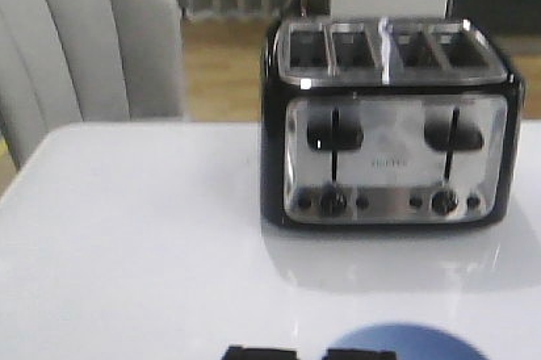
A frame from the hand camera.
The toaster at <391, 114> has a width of 24.9 centimeters.
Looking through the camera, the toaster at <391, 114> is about 61.0 centimeters away.
